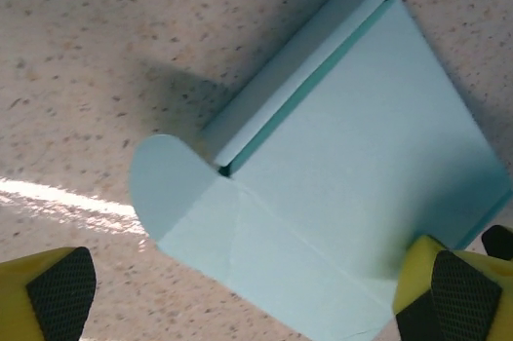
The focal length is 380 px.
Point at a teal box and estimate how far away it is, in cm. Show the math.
Position in the image: (351, 151)
Edge pixels: (213, 277), (456, 93)
Apparent size = √((456 − 213)² + (277 − 93)²) = 305 px
Real size ≈ 14.2 cm
Depth = focal length × real size ÷ apparent size = 380 × 14.2 ÷ 305 = 17.7 cm
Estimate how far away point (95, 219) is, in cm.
18.5
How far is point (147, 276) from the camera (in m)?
0.204
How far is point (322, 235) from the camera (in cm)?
17.9
